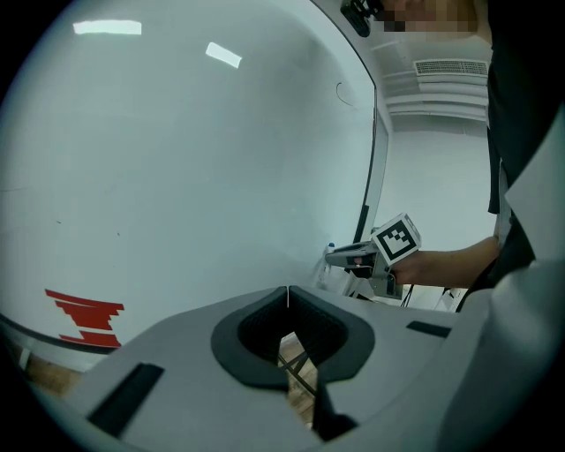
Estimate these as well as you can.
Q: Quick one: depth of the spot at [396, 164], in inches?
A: Estimated at 51.8 inches.
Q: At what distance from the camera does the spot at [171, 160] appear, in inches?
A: Around 3.9 inches.
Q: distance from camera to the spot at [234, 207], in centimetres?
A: About 15.6 centimetres.
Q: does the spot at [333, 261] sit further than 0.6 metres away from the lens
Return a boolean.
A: False
